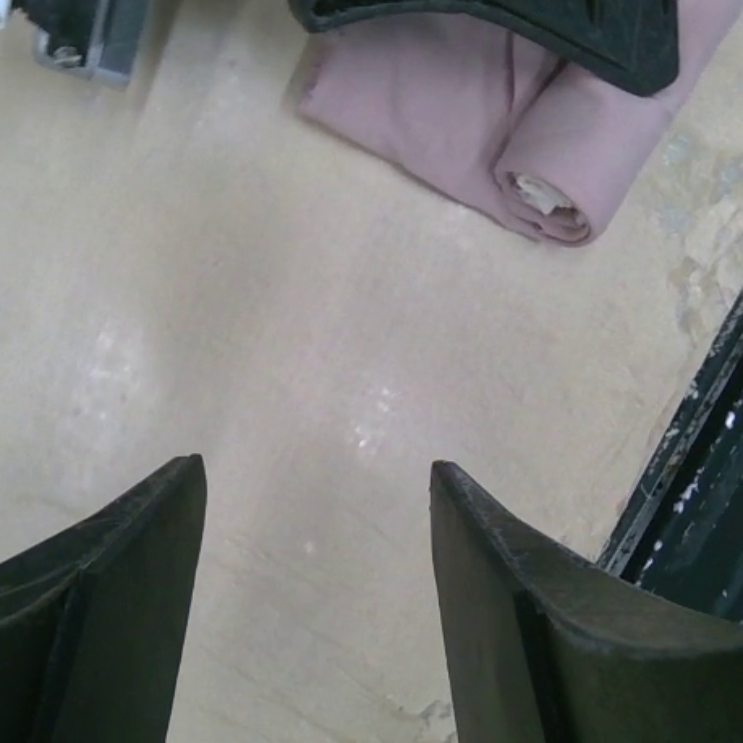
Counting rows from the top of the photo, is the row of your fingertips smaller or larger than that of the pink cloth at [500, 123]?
larger
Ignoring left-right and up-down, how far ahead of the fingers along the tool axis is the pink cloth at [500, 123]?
approximately 12.5 centimeters
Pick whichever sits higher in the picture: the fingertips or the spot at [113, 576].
the fingertips
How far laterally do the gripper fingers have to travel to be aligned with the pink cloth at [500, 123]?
5.6 centimeters to the right
